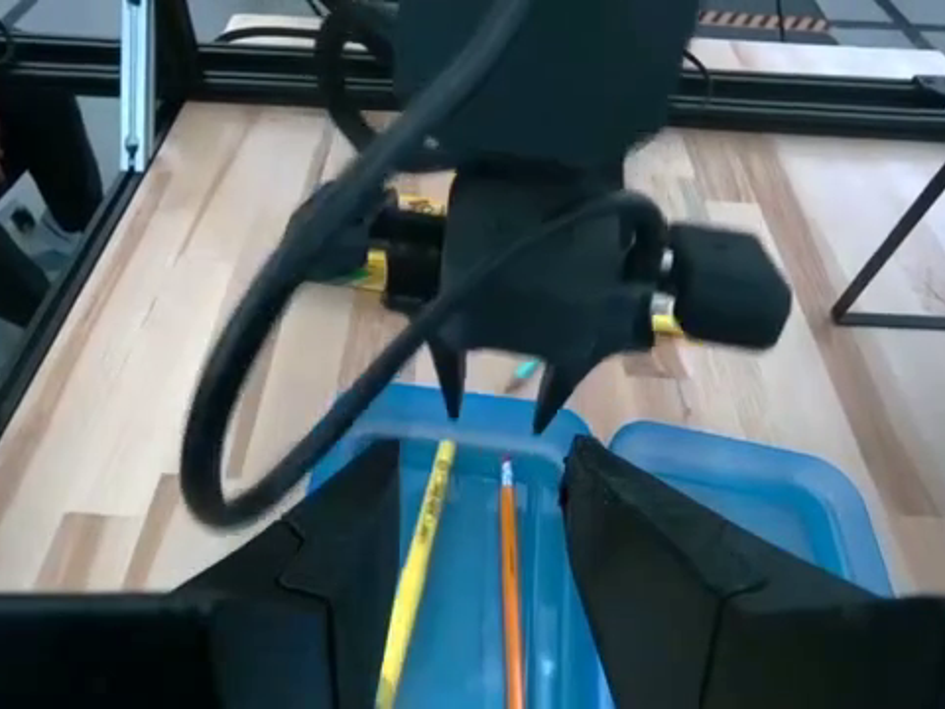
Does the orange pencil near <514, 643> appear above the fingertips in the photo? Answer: No.
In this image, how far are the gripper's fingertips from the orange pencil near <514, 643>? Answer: 22.0cm.
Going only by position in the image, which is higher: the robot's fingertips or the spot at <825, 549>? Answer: The robot's fingertips.
